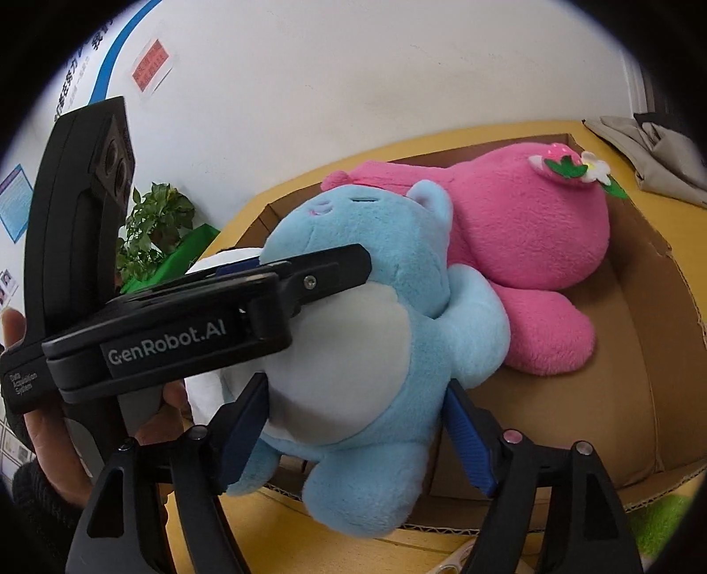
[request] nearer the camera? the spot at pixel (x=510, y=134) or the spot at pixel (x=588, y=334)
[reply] the spot at pixel (x=588, y=334)
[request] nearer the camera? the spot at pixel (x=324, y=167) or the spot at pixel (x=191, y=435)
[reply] the spot at pixel (x=191, y=435)
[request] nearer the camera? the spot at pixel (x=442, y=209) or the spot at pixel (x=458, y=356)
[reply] the spot at pixel (x=458, y=356)
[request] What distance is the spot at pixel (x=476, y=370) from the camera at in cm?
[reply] 12.1 cm
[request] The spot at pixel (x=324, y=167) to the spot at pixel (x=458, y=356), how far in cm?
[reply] 77.8 cm
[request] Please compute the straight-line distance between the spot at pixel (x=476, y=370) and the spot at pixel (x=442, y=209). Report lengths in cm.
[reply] 10.2 cm
